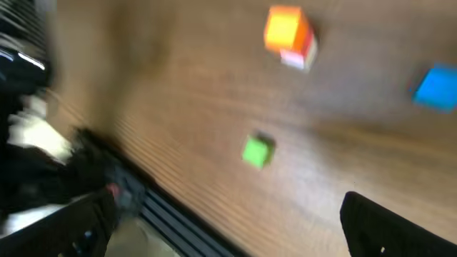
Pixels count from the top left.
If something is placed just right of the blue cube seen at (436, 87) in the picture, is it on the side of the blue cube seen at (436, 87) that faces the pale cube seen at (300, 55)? no
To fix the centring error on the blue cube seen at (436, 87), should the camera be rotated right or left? right
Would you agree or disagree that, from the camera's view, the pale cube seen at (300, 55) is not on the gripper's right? disagree
